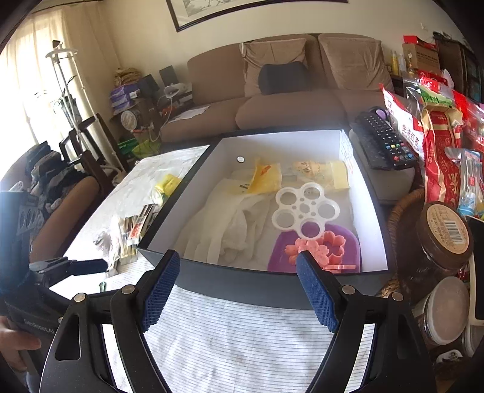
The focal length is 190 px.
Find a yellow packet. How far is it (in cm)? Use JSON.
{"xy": [268, 176], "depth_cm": 34.9}
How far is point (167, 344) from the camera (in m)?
0.20
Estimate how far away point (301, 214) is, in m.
0.29
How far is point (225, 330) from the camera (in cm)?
20.9
